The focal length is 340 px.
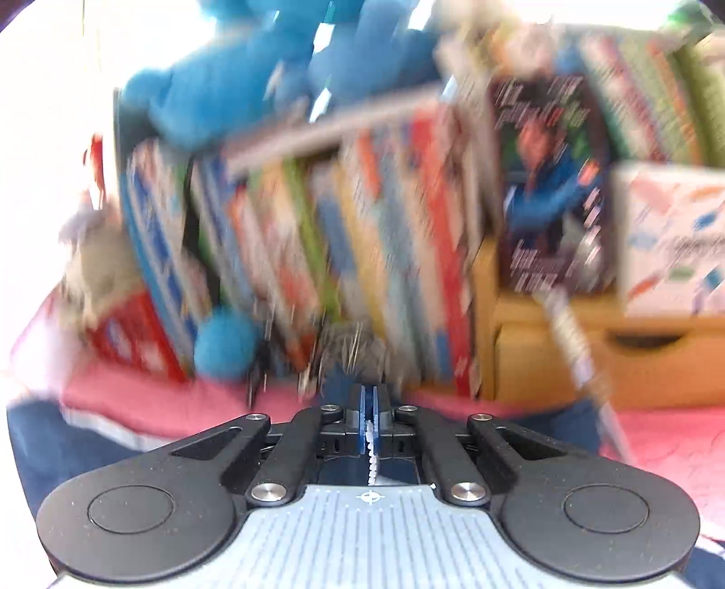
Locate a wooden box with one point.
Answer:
[589,358]

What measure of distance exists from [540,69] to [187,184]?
32.3 cm

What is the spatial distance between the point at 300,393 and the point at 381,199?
19.0 centimetres

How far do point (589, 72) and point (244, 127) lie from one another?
0.939 feet

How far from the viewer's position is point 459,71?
0.648ft

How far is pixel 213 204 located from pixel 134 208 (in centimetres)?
10.8

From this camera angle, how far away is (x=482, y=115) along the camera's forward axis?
0.661 ft

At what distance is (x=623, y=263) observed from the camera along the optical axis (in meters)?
0.17

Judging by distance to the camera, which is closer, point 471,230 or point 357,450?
point 357,450

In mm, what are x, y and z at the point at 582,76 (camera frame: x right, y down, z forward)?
(152, -168, 162)

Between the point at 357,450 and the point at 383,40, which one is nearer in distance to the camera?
the point at 357,450

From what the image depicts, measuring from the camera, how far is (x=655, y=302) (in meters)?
0.16

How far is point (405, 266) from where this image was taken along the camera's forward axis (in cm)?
26.5

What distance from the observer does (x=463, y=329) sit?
9.31 inches

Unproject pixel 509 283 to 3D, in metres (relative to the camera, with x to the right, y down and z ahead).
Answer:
(0.095, -0.020, 0.218)

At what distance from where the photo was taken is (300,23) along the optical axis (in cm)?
20.5

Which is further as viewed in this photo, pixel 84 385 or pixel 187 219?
pixel 84 385

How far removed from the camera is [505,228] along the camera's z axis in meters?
0.22
